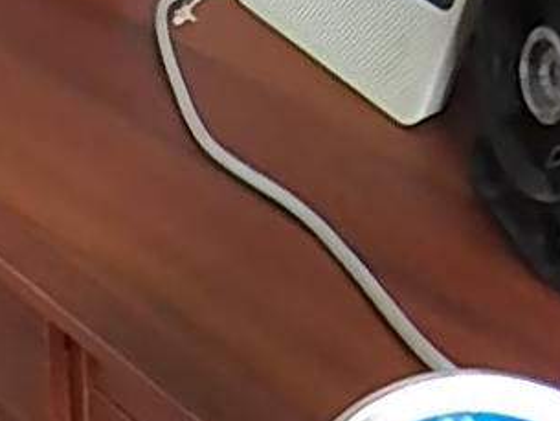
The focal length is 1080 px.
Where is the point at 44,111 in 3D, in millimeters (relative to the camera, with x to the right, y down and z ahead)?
(-135, -57, 613)

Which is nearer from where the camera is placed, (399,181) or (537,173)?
(537,173)

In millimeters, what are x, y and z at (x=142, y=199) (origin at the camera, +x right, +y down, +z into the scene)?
(-72, -6, 562)

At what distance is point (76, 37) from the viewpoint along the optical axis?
66.1cm

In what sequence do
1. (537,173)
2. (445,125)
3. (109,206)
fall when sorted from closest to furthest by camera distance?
(537,173), (109,206), (445,125)

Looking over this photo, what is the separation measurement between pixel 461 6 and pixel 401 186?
100mm

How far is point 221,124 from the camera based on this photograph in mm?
603

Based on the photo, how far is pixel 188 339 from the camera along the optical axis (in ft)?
1.588

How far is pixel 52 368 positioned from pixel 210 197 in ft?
0.419

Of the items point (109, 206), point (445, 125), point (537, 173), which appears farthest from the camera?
point (445, 125)

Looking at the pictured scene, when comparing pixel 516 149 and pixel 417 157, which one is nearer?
pixel 516 149

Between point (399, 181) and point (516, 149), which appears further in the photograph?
point (399, 181)

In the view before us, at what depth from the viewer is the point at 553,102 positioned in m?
0.486

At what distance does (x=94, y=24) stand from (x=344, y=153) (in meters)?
0.184

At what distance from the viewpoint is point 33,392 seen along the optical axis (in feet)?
1.969

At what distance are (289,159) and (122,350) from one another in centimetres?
16.0

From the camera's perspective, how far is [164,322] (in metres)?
0.488

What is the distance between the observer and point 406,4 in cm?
61.8

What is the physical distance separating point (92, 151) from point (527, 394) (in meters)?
0.327

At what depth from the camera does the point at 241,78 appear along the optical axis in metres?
0.668

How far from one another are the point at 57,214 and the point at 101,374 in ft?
0.334

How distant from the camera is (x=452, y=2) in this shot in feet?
1.907

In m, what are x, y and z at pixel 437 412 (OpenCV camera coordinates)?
(0.044, 0.056, 0.313)
